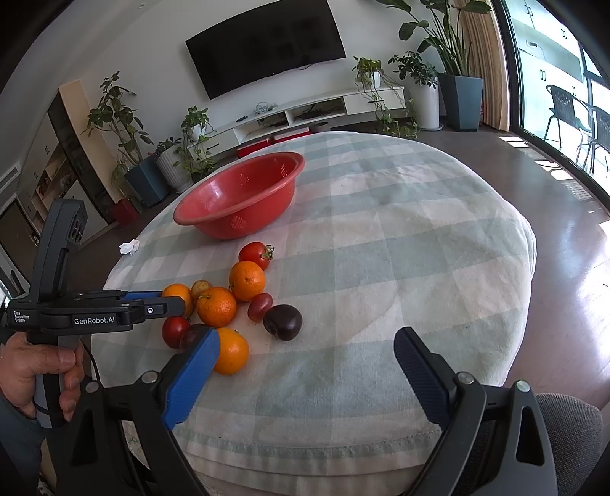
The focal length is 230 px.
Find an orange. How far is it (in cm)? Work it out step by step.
Pixel: (246, 277)
Edges: (247, 260), (247, 301)
Apparent span = 301 - 260 = 41 px
Physical span ≈ 3.6 cm
Depth = focal length * physical span / apparent span = 230 * 3.6 / 41 = 20.2 cm
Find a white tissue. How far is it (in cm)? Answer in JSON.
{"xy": [130, 247], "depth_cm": 37.9}
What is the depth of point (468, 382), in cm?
6.1
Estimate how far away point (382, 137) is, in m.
0.433
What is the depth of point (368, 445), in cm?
10.3
